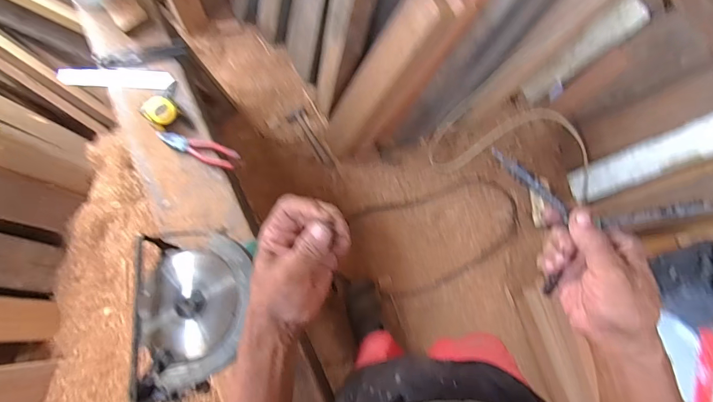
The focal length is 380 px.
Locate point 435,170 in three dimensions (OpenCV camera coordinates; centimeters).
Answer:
(30.1, -11.7, 145.9)

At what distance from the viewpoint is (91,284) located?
3.522 ft

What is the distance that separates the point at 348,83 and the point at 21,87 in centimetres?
105.8

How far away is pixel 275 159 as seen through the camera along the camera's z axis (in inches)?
59.65

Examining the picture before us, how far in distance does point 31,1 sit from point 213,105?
705mm

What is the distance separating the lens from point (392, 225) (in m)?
1.426

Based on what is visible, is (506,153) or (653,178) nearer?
(653,178)

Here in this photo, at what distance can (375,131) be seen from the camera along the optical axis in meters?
1.400

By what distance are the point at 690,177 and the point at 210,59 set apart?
1.745m

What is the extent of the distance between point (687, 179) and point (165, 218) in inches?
55.32

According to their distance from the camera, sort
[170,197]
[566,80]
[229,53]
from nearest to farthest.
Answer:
[170,197]
[566,80]
[229,53]

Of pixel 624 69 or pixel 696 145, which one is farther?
pixel 624 69

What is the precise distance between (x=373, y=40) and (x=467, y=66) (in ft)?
1.012

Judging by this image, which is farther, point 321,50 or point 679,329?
point 321,50

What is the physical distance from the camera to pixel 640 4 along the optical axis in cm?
121.9

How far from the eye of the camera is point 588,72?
4.634 ft

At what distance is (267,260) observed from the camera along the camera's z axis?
362mm

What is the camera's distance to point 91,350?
0.940 m

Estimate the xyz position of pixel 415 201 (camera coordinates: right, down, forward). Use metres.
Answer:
(0.220, 0.003, 1.428)

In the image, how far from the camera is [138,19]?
0.954 meters

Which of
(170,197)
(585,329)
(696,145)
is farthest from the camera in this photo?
(696,145)

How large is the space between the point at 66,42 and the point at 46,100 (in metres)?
0.287

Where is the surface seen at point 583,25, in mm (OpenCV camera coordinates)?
(762, -586, 1285)
